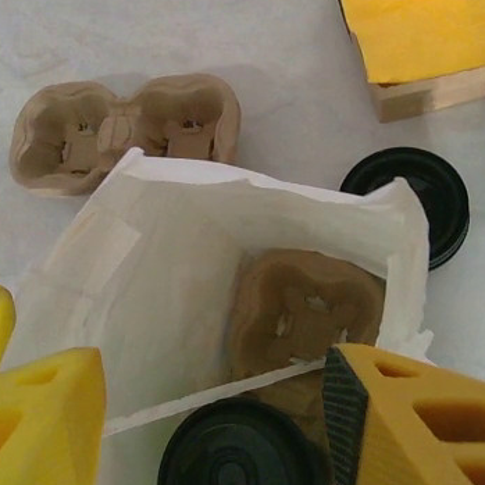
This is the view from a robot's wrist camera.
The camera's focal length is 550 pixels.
**hey, in this photo is the paper bag located at (186, 295) on the left or right side of the cup carrier?**
left

**Is the end effector positioned to the right of the black lid? Answer yes or no.**
no

**Can you tell me whether the gripper should move up or down in the image to get closer to the black lid?**
down

**Does moving the black lid to where the cup carrier is mean moving it farther from the camera or closer to the camera?**
farther

**The direction from the black lid to the paper bag located at (186, 295) in the image: down or up?**
up

**As the frame is displayed, does the black lid sit down or up from the cup carrier?**
down

